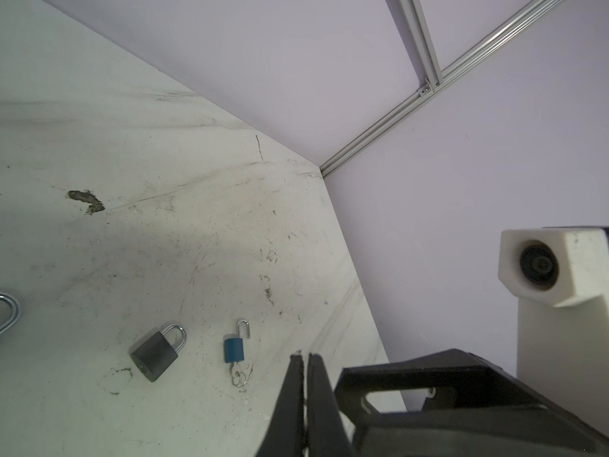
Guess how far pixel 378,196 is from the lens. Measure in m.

Roughly 0.761 meters.

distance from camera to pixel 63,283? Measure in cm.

Roughly 23.0 centimeters.

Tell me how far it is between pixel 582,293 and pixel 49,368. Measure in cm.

Roughly 33.1 centimeters.

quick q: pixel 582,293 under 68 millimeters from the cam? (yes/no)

No.

